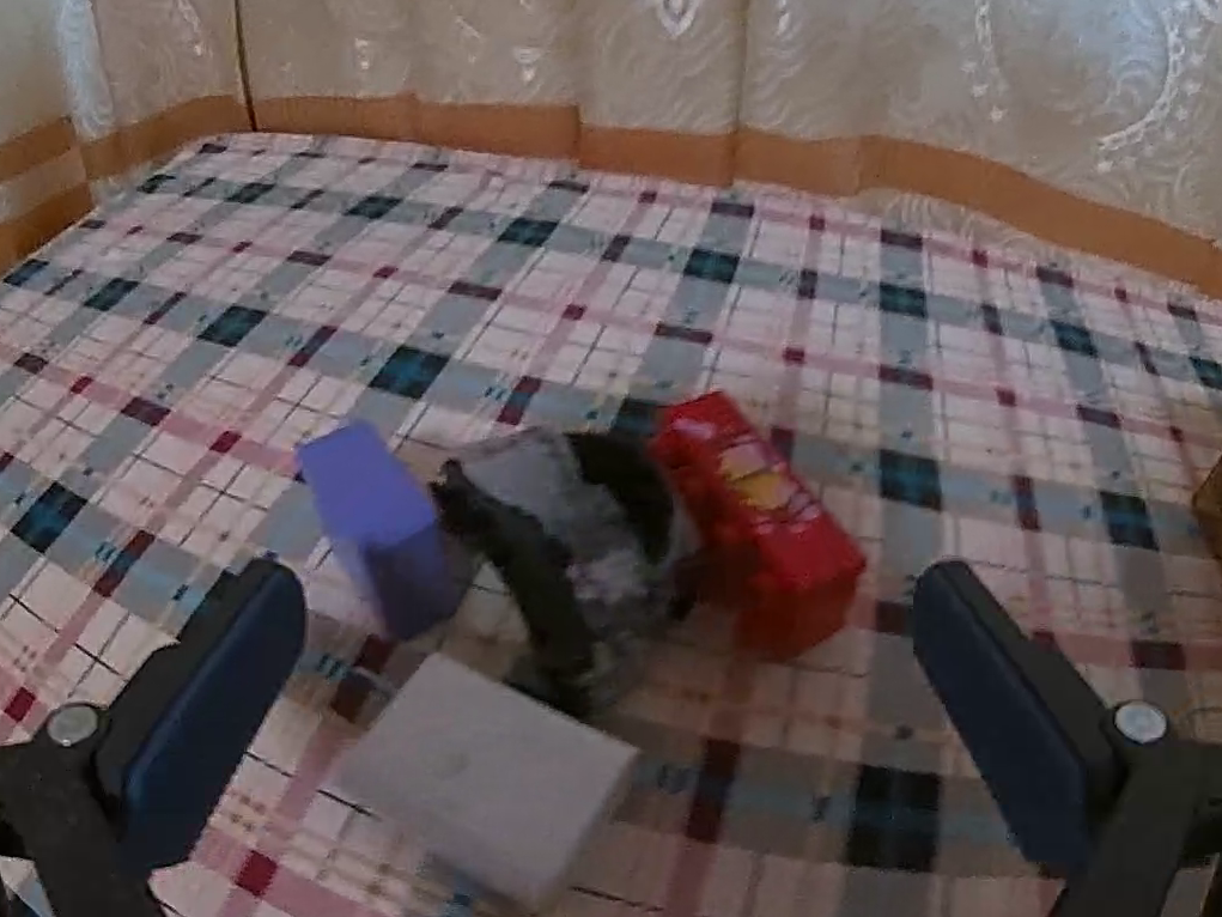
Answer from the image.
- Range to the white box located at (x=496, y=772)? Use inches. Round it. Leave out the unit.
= 5
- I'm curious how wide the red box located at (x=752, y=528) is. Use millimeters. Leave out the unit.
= 28
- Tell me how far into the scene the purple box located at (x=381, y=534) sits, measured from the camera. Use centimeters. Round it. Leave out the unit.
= 14
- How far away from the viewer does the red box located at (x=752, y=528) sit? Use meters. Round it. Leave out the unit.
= 0.16
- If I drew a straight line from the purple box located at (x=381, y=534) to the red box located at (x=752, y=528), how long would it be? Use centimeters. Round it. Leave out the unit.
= 8
